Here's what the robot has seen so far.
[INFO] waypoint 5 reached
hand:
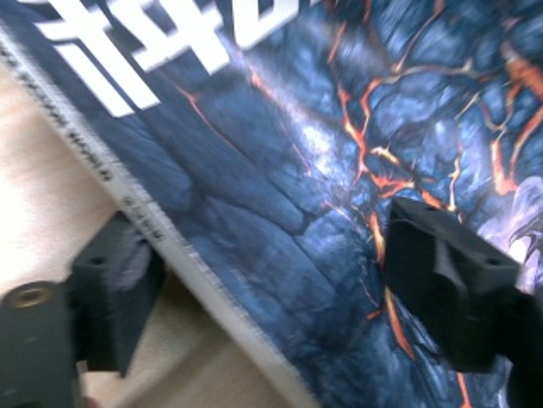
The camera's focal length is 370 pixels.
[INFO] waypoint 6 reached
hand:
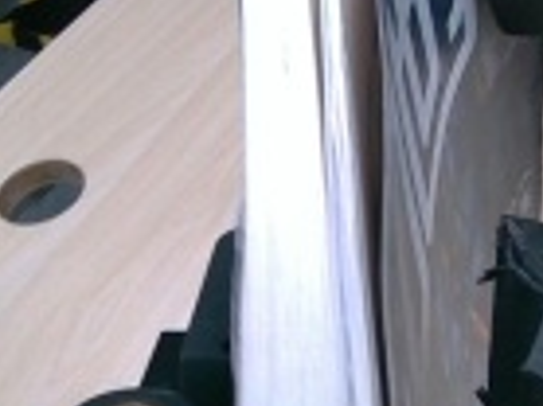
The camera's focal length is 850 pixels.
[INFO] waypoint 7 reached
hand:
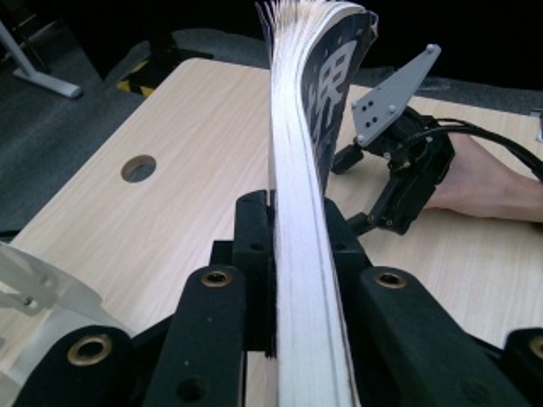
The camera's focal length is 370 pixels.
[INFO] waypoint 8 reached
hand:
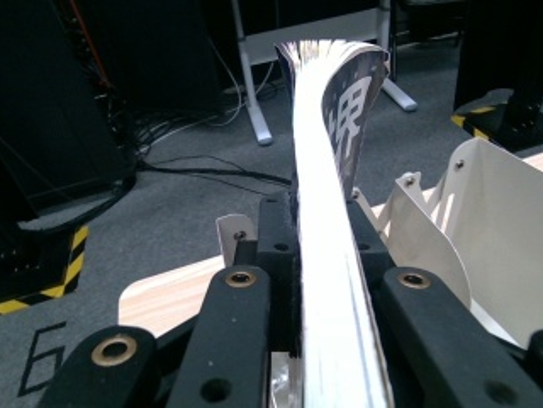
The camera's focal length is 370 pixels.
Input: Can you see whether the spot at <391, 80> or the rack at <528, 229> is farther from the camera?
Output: The spot at <391, 80>.
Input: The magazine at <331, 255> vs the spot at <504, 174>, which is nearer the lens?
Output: The magazine at <331, 255>.
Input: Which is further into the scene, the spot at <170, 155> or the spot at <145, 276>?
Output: The spot at <170, 155>.
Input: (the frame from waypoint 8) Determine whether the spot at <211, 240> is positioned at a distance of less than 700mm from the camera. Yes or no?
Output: No.
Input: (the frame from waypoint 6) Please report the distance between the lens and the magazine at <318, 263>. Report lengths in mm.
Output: 83mm.
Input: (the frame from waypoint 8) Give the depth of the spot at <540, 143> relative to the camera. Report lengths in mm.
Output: 1439mm.
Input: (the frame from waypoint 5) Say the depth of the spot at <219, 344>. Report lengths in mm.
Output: 107mm.
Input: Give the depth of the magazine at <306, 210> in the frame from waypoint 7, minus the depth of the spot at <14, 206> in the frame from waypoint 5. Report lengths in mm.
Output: -23mm.
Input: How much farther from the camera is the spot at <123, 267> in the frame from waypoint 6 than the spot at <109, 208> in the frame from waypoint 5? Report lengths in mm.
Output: 309mm.
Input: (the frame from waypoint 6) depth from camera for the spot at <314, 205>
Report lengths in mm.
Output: 86mm.
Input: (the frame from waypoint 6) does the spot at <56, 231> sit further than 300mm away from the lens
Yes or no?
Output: Yes.
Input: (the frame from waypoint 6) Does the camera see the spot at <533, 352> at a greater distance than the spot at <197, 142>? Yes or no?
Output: No.
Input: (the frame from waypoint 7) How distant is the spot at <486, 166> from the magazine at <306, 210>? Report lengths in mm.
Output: 330mm.
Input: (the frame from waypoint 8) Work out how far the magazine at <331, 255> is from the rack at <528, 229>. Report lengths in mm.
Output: 279mm.
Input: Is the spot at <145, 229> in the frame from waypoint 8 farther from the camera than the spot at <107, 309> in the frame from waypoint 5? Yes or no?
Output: Yes.
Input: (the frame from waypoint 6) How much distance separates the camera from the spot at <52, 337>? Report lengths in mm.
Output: 397mm.
